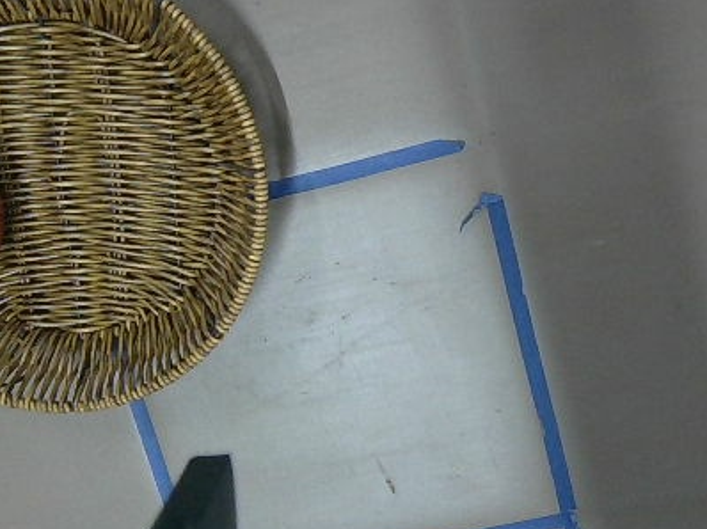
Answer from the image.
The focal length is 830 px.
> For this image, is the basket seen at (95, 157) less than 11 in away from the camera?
No
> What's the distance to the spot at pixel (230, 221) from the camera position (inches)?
Approximately 18.3 in
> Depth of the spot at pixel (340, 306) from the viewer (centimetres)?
Approximately 48.8 cm
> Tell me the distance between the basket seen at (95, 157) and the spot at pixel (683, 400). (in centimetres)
Approximately 36.4 cm
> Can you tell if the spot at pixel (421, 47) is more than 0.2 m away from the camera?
Yes
